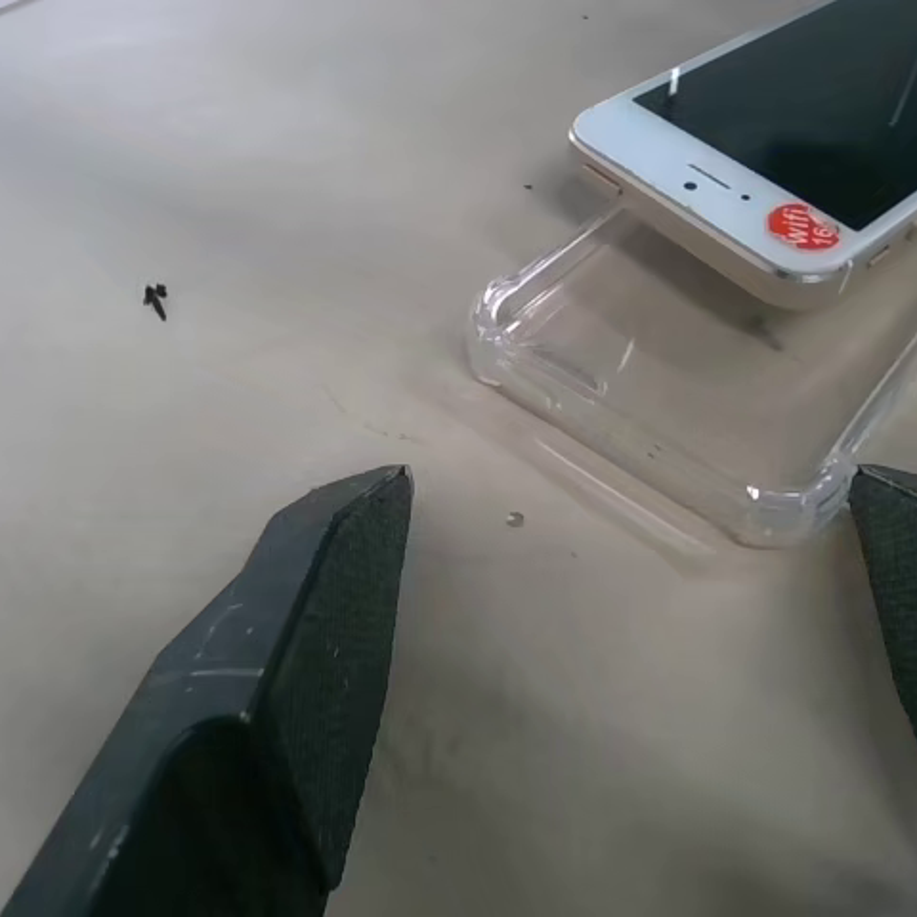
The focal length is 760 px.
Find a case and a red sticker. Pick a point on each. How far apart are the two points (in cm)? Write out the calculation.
Case: pixel (740, 405), depth: about 11.4 cm
Red sticker: pixel (795, 224), depth: about 11.1 cm
Gap in the image plane: about 2.8 cm
Depth gap = 11.4 - 11.1 = 0.3 cm
Distance = sqrt(gap in the image plane^2 + depth gap^2) = sqrt(2.8^2 + 0.3^2) = 2.8 cm
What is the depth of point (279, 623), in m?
0.064
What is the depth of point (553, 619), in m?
0.096
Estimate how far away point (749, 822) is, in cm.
8.0
